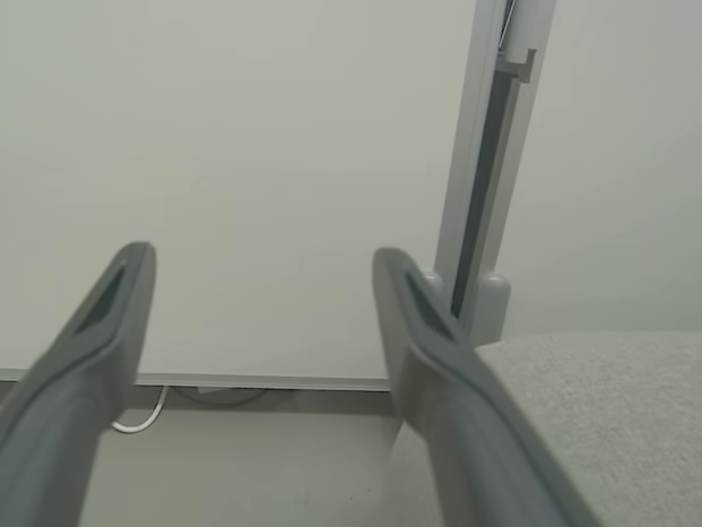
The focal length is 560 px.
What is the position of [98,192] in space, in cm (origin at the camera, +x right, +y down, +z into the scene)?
(-28.5, -8.0, 59.1)

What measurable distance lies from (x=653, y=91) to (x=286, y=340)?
19.57 inches

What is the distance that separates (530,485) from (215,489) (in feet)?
2.21

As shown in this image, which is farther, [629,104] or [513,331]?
[513,331]

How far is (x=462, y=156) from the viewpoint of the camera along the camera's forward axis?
626mm

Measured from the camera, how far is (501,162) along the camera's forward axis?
634mm

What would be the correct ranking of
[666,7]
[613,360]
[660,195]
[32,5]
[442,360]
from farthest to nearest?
1. [660,195]
2. [666,7]
3. [32,5]
4. [613,360]
5. [442,360]

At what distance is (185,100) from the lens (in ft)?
1.83

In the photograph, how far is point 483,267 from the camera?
693 mm

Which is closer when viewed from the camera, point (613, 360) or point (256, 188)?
point (613, 360)

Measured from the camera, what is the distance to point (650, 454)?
29.4cm

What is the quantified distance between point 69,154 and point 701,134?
69.0cm

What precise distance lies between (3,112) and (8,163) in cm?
5.8

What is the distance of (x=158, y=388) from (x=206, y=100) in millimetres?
454

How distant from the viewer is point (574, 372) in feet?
1.18

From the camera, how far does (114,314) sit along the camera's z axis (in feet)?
0.27

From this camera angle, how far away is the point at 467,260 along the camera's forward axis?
27.51 inches

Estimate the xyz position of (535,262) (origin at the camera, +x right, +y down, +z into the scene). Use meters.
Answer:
(0.217, -0.002, 0.702)

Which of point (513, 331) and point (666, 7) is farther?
point (513, 331)

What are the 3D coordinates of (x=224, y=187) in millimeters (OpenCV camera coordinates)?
(-142, -86, 606)

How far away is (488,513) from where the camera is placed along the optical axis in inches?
2.60

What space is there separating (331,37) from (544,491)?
54.5 centimetres

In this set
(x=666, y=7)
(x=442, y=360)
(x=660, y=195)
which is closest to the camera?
(x=442, y=360)
